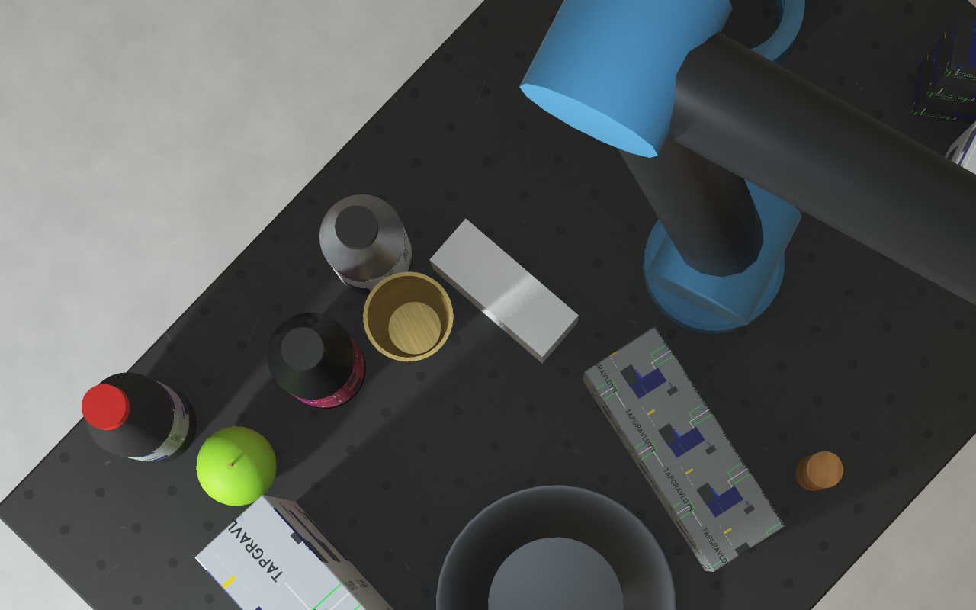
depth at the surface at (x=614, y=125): 1.23 m.
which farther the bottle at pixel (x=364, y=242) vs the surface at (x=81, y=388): The surface at (x=81, y=388).
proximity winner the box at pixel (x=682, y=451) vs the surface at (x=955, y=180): The surface at (x=955, y=180).
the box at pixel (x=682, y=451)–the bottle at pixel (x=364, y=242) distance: 0.28 m.
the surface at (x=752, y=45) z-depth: 1.86 m.
